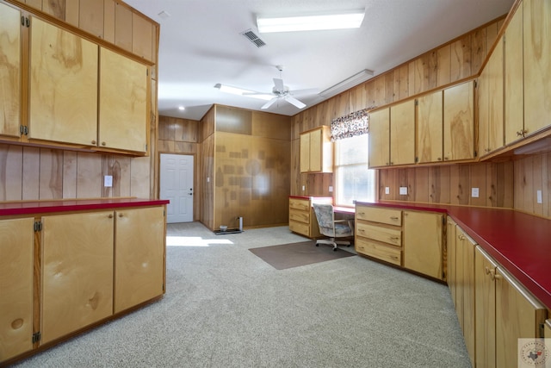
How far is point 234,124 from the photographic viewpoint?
581cm

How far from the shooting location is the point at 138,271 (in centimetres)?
198

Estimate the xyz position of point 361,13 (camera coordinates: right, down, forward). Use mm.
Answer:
(929, -1849, 2518)

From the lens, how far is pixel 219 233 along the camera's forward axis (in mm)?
5227

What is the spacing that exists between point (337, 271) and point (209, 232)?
3442 millimetres

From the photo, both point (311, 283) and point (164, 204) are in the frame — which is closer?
point (164, 204)

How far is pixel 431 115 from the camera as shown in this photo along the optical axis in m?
2.93

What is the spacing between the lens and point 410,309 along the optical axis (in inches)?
81.3

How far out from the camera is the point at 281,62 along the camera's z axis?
3668mm

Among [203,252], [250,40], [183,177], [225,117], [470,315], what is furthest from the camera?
[183,177]

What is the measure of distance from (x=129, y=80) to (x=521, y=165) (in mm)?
3924

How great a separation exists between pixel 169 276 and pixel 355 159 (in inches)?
145

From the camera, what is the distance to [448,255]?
95.1 inches

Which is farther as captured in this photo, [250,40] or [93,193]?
[250,40]

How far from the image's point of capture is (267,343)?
1.62 m

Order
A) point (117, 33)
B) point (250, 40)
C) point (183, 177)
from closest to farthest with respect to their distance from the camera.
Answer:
point (117, 33), point (250, 40), point (183, 177)

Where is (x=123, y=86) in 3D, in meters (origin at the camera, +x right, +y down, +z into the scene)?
(-1.40, -0.90, 2.14)

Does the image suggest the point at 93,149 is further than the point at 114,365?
Yes

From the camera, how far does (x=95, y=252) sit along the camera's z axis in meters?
1.72

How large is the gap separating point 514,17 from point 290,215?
4.41 m

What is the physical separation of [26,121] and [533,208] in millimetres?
4139

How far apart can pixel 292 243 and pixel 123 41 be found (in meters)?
3.76

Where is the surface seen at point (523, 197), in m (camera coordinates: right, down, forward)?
(2.43, 0.13, 2.27)
